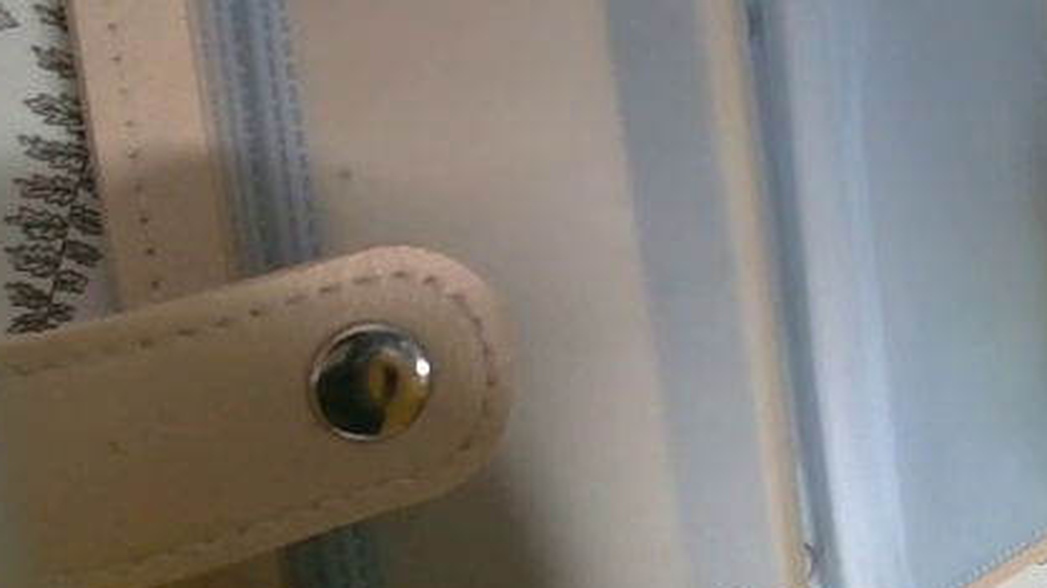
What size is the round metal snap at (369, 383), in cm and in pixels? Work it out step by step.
True span: about 1.0 cm
Edge pixels: (312, 383), (430, 383)
Apparent span = 430 - 312 = 118 px
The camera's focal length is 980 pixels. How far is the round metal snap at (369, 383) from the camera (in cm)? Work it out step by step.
Depth = focal length * true span / apparent span = 980 * 1.0 / 118 = 8.3 cm
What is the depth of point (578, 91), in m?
0.108
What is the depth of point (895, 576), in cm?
13.8
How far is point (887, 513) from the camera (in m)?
0.135
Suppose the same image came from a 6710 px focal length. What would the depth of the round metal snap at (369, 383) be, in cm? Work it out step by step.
Depth = focal length * true span / apparent span = 6710 * 1.0 / 118 = 56.9 cm
